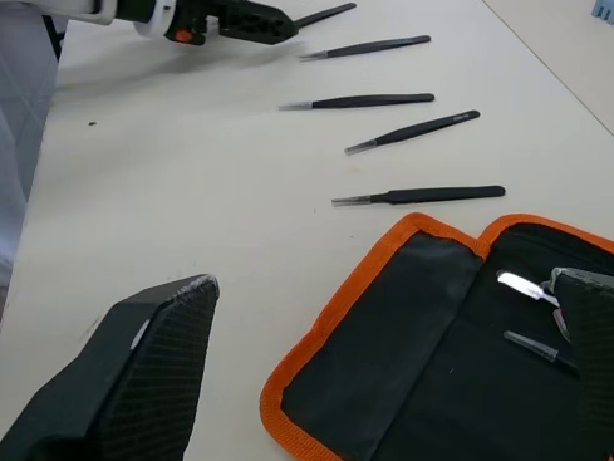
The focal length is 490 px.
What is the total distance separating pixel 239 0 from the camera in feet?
1.260

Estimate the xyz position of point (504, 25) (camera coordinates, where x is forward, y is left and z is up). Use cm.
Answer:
(45.2, -18.4, 19.1)

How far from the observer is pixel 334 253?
27.7cm

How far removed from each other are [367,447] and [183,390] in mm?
143

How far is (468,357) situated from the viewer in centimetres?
22.6

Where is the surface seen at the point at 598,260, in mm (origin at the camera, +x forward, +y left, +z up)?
(251, -156, -16)

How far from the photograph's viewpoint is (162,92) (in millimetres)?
386

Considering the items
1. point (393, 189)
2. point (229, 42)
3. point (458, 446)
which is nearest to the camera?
point (458, 446)

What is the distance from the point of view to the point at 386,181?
313 millimetres

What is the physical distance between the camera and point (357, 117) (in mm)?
358

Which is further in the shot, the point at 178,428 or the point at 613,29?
the point at 613,29

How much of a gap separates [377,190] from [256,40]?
0.180m

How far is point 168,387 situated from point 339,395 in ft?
0.493

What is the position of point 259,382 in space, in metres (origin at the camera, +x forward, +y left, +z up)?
(0.227, 0.022, -0.071)

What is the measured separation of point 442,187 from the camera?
308mm

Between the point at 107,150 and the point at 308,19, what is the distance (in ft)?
0.731

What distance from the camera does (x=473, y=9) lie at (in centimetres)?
47.7

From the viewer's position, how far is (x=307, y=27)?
45.3cm

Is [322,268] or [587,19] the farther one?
[587,19]

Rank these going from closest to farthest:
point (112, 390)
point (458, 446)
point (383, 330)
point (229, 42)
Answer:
point (112, 390) → point (458, 446) → point (383, 330) → point (229, 42)

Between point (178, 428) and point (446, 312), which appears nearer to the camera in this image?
point (178, 428)

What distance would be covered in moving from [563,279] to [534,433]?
13.7 cm

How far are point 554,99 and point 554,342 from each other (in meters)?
0.222
